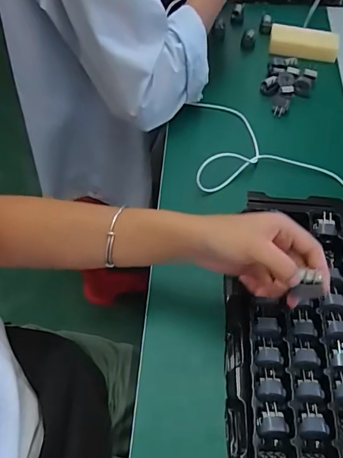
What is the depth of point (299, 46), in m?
0.691
